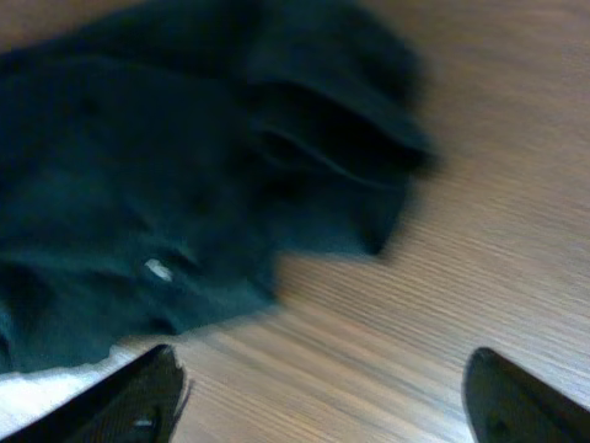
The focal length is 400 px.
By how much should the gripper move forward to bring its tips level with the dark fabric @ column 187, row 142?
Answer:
~104 millimeters.
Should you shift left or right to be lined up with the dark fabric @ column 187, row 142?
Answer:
Left.
